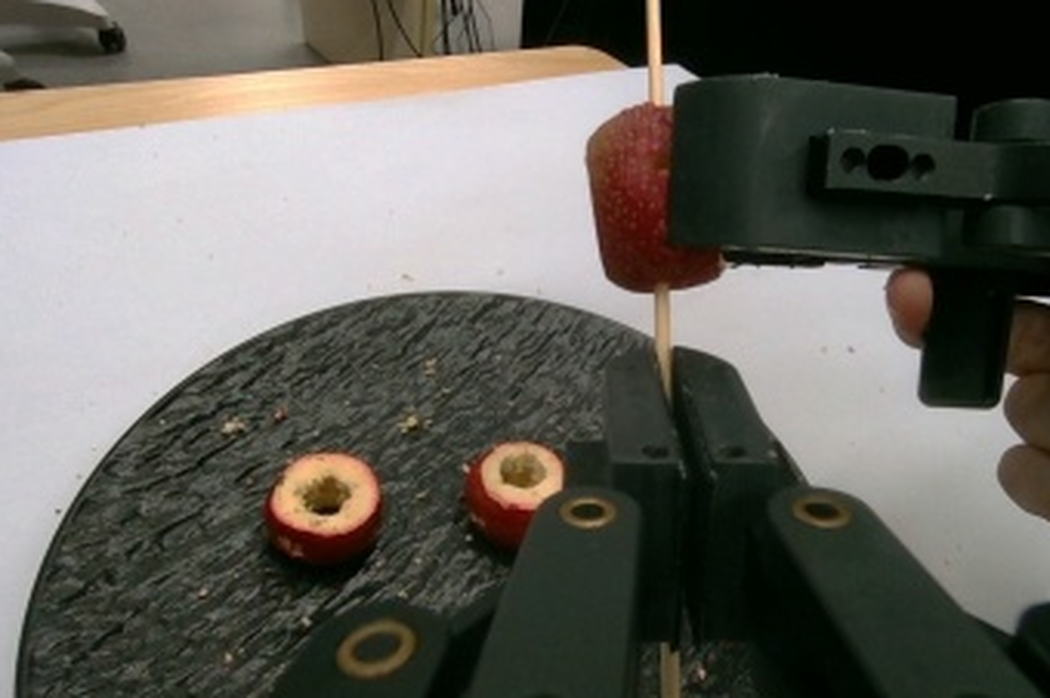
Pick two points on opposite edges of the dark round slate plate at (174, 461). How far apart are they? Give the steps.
True size: about 19.4 cm
Edges: (20, 667), (617, 322)
Size in the image = sqrt((617 - 20)^2 + (667 - 322)^2) = 690 px
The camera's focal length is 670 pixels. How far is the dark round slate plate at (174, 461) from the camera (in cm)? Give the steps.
Distance from the camera = focal length * true size / size in the image = 670 * 19.4 / 690 = 18.8 cm
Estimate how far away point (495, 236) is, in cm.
32.8
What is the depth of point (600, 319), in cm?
26.1
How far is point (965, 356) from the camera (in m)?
0.142
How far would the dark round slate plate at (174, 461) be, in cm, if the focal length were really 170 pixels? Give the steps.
Distance from the camera = focal length * true size / size in the image = 170 * 19.4 / 690 = 4.8 cm
